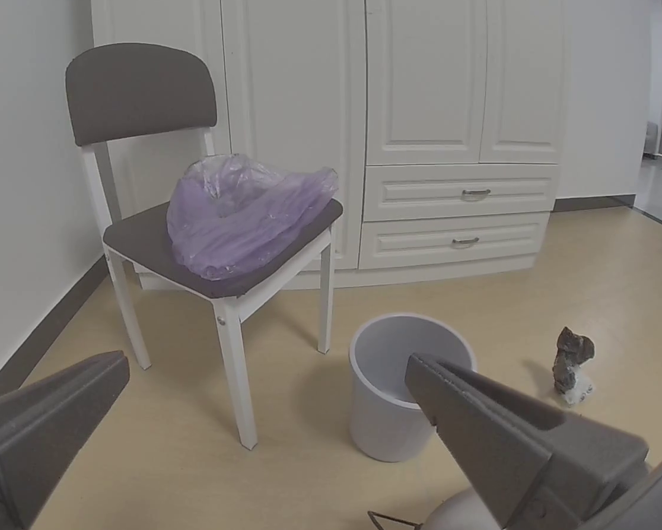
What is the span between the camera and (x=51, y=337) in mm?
723

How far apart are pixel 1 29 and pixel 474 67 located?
1391 mm

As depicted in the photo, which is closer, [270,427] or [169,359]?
[270,427]

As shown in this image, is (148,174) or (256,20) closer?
(256,20)

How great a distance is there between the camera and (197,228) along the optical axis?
1.263 ft

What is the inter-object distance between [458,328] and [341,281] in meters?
0.416

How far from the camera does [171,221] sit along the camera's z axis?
0.396 metres

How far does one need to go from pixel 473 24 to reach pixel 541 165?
0.559 metres

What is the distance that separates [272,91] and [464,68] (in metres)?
0.590

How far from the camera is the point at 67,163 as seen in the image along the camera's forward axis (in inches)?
30.95

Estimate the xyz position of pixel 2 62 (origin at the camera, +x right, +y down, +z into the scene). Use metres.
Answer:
(-0.851, -0.507, 0.394)

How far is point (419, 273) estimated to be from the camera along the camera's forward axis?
1152 millimetres

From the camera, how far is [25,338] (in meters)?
0.611

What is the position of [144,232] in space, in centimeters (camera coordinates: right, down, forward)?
(-33.1, -4.9, 48.3)

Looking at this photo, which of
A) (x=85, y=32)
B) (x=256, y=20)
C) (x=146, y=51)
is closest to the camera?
(x=146, y=51)

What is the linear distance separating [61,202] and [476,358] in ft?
4.580

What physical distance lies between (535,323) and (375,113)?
2.796 ft

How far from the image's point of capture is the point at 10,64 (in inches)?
16.83

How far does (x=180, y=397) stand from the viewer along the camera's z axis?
682mm

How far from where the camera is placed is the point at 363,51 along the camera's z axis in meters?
0.728

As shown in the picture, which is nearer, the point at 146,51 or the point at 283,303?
the point at 146,51

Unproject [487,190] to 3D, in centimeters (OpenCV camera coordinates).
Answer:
(54.8, -23.6, 101.2)

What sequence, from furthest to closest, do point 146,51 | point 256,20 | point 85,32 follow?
point 85,32 → point 256,20 → point 146,51
